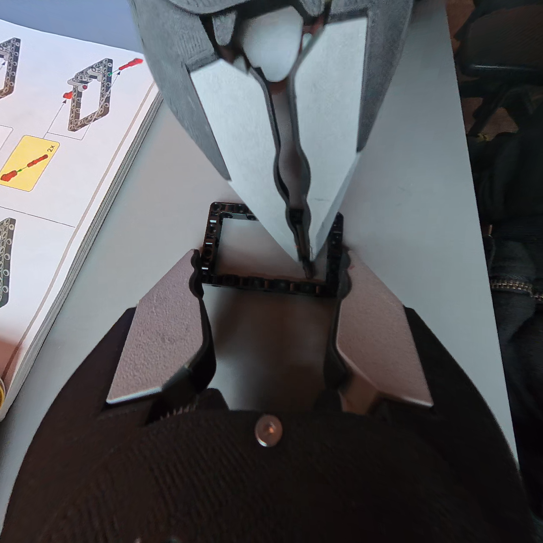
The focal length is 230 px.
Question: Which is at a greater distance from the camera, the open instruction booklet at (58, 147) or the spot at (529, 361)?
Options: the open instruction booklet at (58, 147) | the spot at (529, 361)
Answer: the open instruction booklet at (58, 147)

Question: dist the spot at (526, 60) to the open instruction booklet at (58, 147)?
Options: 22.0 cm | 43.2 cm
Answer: 43.2 cm

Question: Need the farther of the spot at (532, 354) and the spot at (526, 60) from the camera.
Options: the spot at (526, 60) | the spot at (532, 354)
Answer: the spot at (526, 60)

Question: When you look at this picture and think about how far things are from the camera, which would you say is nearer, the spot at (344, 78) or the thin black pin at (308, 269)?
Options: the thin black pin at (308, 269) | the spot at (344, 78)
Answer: the spot at (344, 78)

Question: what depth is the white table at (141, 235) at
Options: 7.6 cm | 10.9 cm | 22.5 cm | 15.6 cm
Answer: 15.6 cm

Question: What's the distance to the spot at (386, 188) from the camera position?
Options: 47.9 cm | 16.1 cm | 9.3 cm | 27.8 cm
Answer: 16.1 cm

